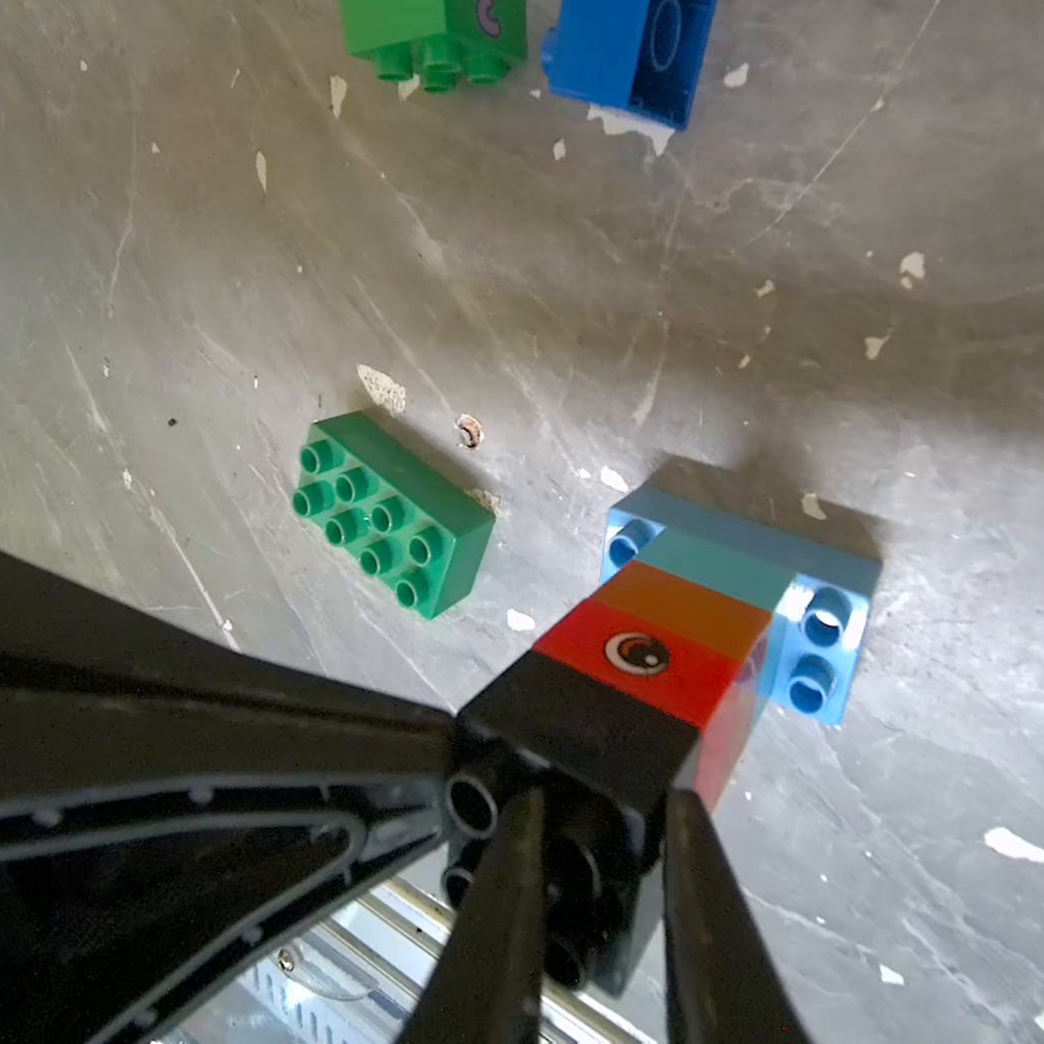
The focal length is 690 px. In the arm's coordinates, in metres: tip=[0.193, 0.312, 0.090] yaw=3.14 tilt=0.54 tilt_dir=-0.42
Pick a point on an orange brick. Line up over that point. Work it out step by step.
Orange brick: pixel (693, 611)
Where the gripper would land: (595, 830)
Gap right in the picture: about -0.001 m
Gap up in the picture: about 0.013 m
Picture right, in the arm's axes = (cos(yaw), sin(yaw)) = (cos(3.14), sin(3.14)) = (-1.000, 0.002)
Picture up, in the arm's axes = (-sin(yaw), cos(yaw)) = (-0.002, -1.000)
Move = gap right * picture right + gap up * picture up = -0.001 * (-1.000, 0.002) + 0.013 * (-0.002, -1.000) = (0.001, -0.013) m
Goal = tip + move = (0.193, 0.312) + (0.001, -0.013) = (0.194, 0.299) m
Distance to move = sqrt(0.001^2 + (-0.013)^2) = 0.013 m
Lined up before the move (within 0.02 m)? 0.013 < 0.02, so yes
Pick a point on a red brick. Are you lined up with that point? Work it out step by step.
Red brick: pixel (640, 662)
Where the gripper would land: (595, 830)
Gap right in the picture: about -0.002 m
Gap up in the picture: about 0.014 m
Picture right, in the arm's axes = (cos(yaw), sin(yaw)) = (cos(3.14), sin(3.14)) = (-1.000, 0.002)
Picture up, in the arm's axes = (-sin(yaw), cos(yaw)) = (-0.002, -1.000)
Move = gap right * picture right + gap up * picture up = -0.002 * (-1.000, 0.002) + 0.014 * (-0.002, -1.000) = (0.002, -0.014) m
Goal = tip + move = (0.193, 0.312) + (0.002, -0.014) = (0.195, 0.298) m
Distance to move = sqrt(0.002^2 + (-0.014)^2) = 0.014 m
Lined up (within 0.02 m)? 0.014 < 0.02, so yes
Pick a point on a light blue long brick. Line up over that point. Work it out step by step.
Light blue long brick: pixel (825, 639)
Where the gripper would land: (595, 830)
Gap right in the picture: about 0.018 m
Gap up in the picture: about -0.002 m
Picture right, in the arm's axes = (cos(yaw), sin(yaw)) = (cos(3.14), sin(3.14)) = (-1.000, 0.002)
Picture up, in the arm's axes = (-sin(yaw), cos(yaw)) = (-0.002, -1.000)
Move = gap right * picture right + gap up * picture up = 0.018 * (-1.000, 0.002) + (-0.002) * (-0.002, -1.000) = (-0.018, 0.002) m
Goal = tip + move = (0.193, 0.312) + (-0.018, 0.002) = (0.175, 0.314) m
Distance to move = sqrt((-0.018)^2 + 0.002^2) = 0.018 m
Lined up before the move (within 0.02 m)? 0.018 < 0.02, so yes
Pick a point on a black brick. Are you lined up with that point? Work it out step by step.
Black brick: pixel (585, 734)
Where the gripper would land: (595, 830)
Gap right in the picture: about -0.001 m
Gap up in the picture: about 0.015 m
Picture right, in the arm's axes = (cos(yaw), sin(yaw)) = (cos(3.14), sin(3.14)) = (-1.000, 0.002)
Picture up, in the arm's axes = (-sin(yaw), cos(yaw)) = (-0.002, -1.000)
Move = gap right * picture right + gap up * picture up = -0.001 * (-1.000, 0.002) + 0.015 * (-0.002, -1.000) = (0.001, -0.015) m
Goal = tip + move = (0.193, 0.312) + (0.001, -0.015) = (0.194, 0.297) m
Distance to move = sqrt(0.001^2 + (-0.015)^2) = 0.015 m
Lined up (within 0.02 m)? 0.015 < 0.02, so yes
